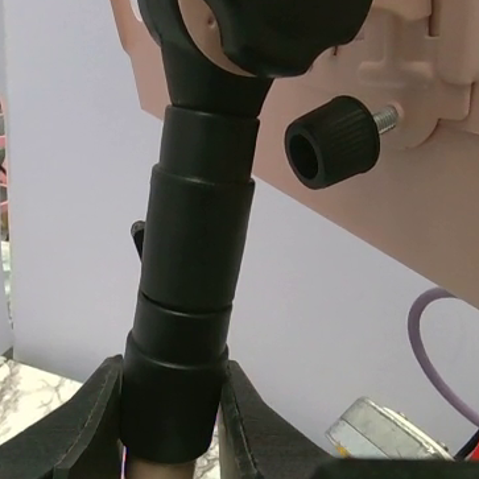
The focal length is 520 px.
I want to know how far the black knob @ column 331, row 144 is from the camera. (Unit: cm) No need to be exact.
I'd estimate 12 cm.

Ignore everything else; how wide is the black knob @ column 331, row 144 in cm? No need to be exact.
roughly 2 cm

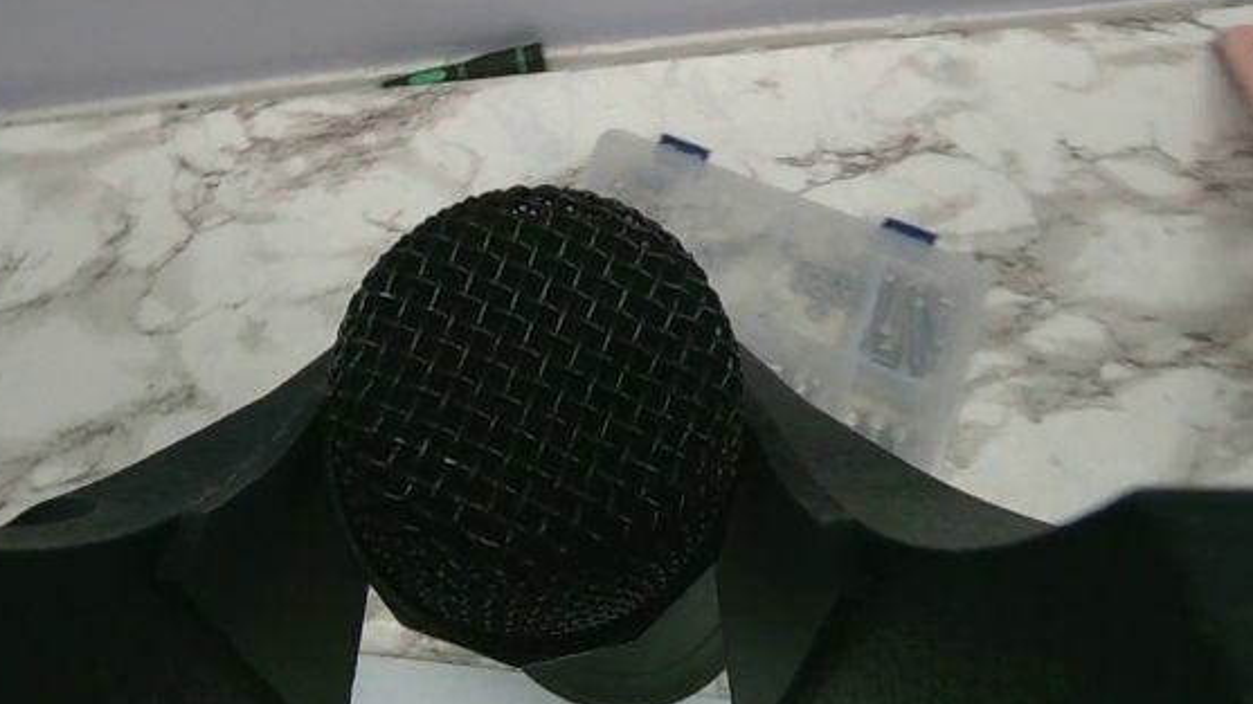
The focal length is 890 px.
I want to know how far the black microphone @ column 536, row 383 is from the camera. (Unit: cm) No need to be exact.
I'd estimate 10 cm.

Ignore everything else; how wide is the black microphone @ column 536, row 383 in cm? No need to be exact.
roughly 5 cm

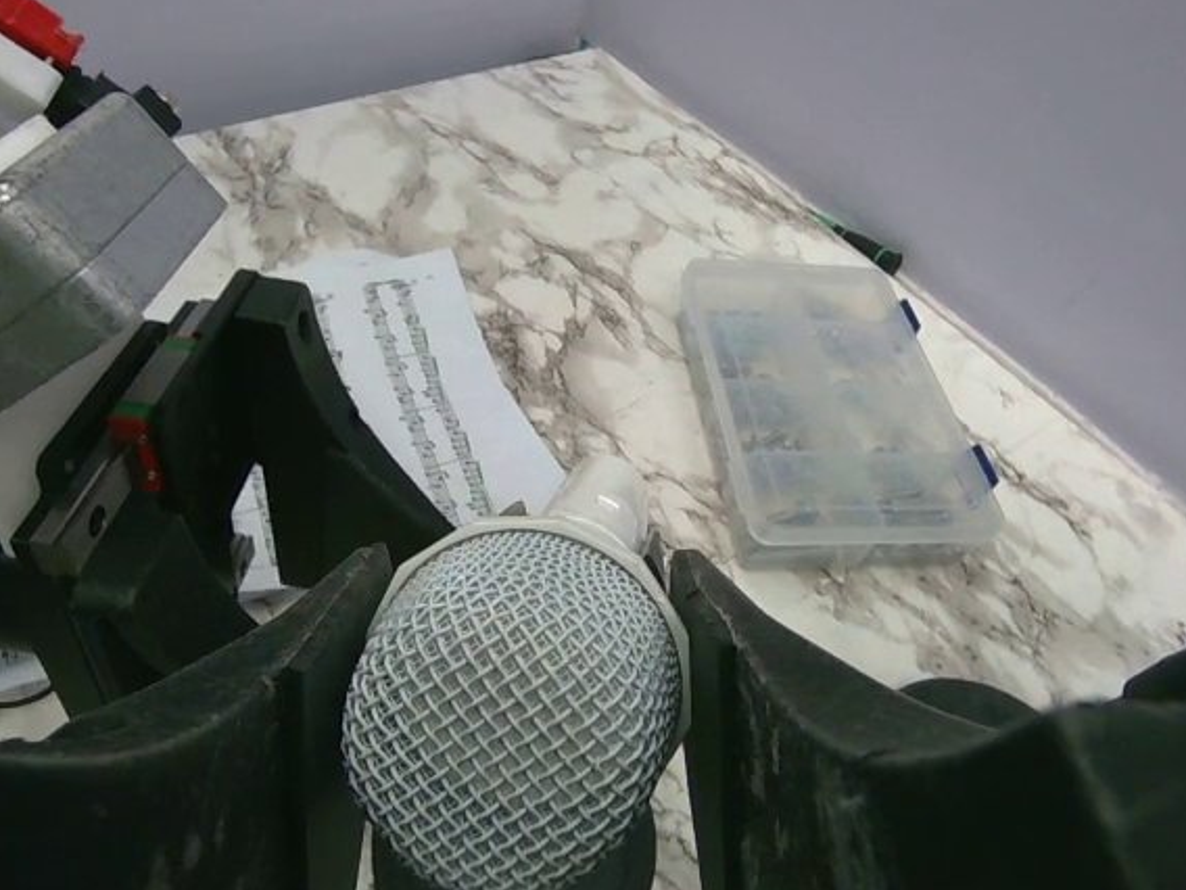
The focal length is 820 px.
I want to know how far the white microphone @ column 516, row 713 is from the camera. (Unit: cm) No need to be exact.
I'd estimate 10 cm.

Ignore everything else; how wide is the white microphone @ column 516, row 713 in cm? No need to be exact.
roughly 5 cm

